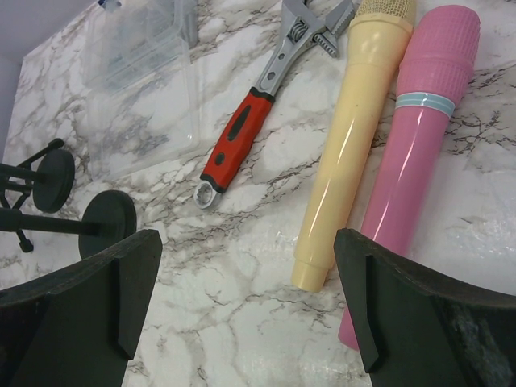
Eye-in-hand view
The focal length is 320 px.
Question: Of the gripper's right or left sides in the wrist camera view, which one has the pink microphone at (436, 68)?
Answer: right

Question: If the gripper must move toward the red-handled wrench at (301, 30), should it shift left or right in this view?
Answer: right

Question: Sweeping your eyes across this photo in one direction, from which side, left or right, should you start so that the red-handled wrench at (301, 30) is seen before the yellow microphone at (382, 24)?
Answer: left

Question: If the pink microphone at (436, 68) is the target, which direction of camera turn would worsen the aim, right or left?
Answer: left

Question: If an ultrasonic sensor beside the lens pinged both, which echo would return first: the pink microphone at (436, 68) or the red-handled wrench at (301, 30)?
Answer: the pink microphone

